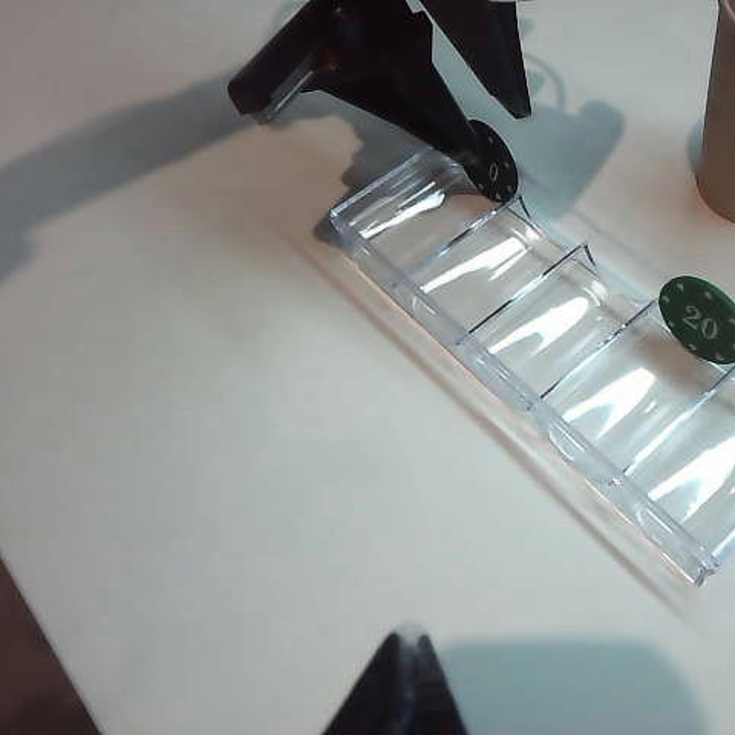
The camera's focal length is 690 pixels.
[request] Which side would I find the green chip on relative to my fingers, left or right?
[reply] Right
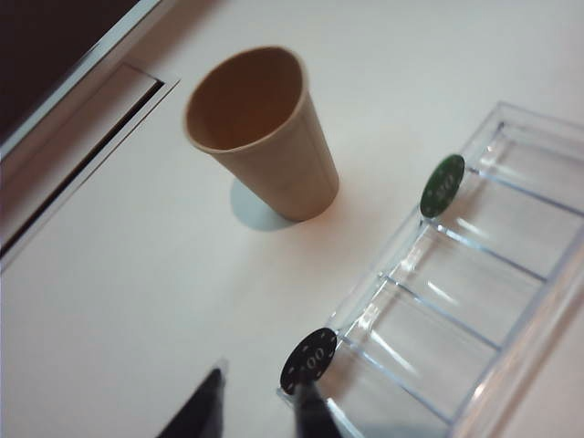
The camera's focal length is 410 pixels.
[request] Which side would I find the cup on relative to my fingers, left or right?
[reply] Left
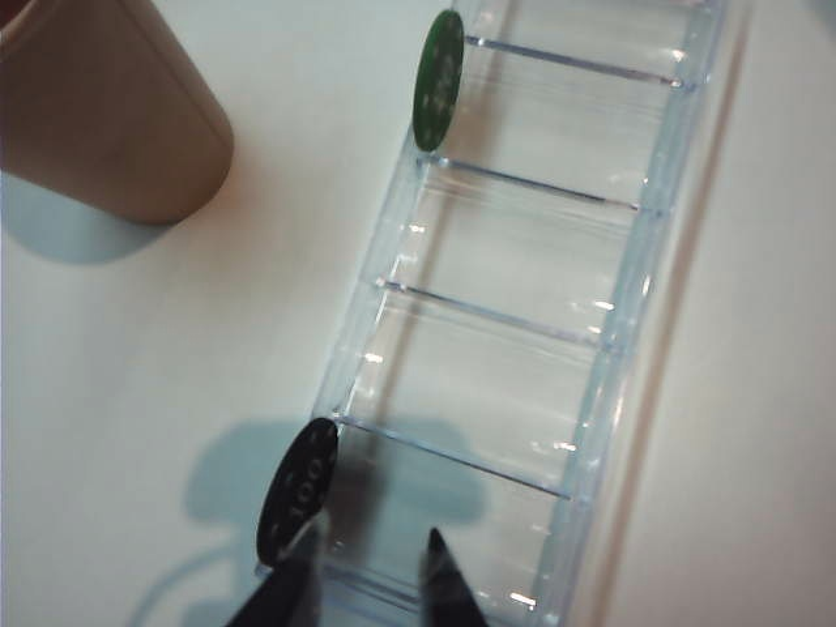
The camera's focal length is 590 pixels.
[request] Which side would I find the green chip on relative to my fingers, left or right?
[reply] Right
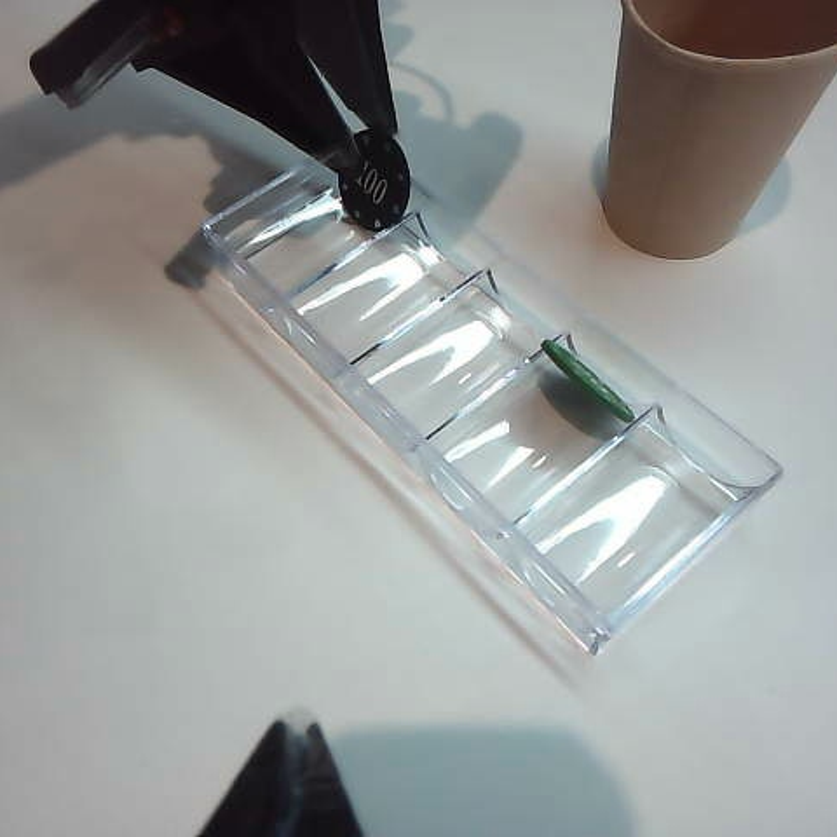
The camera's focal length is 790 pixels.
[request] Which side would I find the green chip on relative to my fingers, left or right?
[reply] Right
